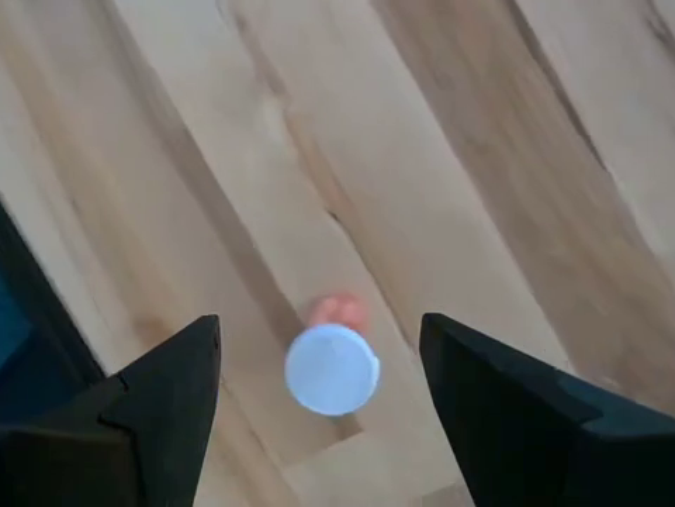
[request] From what the wrist cam shows, up or down to be dead-on the white cap?
[reply] Down
[request] find the forward offset of the white cap from the fingertips along the gripper's pointing direction
[reply] Around 1.9 cm
